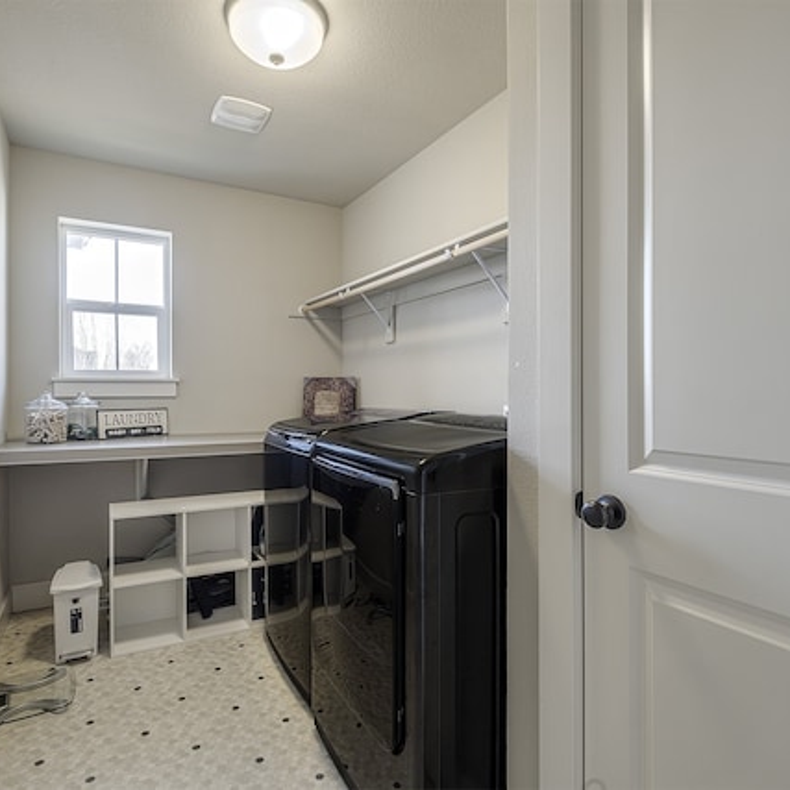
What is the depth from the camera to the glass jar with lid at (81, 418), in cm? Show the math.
Edge pixels: (83, 391), (82, 440)
Actual size across the line of sight: about 26.1 cm
Size in the image = sqrt((83 - 82)^2 + (440 - 391)^2) = 49 px
Focal length: about 480 px
Distance from the camera = focal length * actual size / size in the image = 480 * 26.1 / 49 = 255.7 cm
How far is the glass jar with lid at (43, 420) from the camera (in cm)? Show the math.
Edge pixels: (45, 391), (45, 444)
Actual size across the line of sight: about 26.3 cm
Size in the image = 444 - 391 = 53 px
Distance from the camera = focal length * actual size / size in the image = 480 * 26.3 / 53 = 238.2 cm
